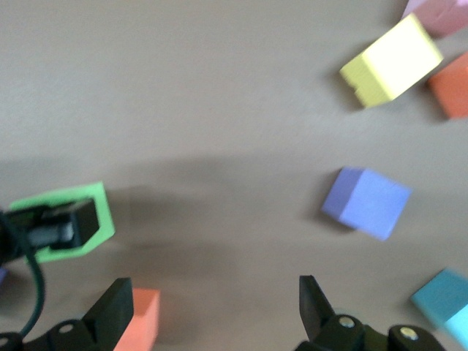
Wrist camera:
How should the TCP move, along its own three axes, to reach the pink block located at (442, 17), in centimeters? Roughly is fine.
24 centimeters right, 22 centimeters up and 18 centimeters forward.
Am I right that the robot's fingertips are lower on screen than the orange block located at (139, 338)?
No.
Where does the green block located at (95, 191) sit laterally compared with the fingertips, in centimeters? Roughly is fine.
16 centimeters left.
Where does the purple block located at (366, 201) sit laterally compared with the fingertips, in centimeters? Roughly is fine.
15 centimeters right.
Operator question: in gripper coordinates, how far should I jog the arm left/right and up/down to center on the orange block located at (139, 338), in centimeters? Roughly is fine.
9 centimeters left and 13 centimeters down.
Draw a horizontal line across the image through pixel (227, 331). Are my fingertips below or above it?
Above.
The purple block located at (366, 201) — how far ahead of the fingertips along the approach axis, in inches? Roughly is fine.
5 inches.
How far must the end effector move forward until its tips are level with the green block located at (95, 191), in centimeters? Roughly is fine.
19 centimeters.
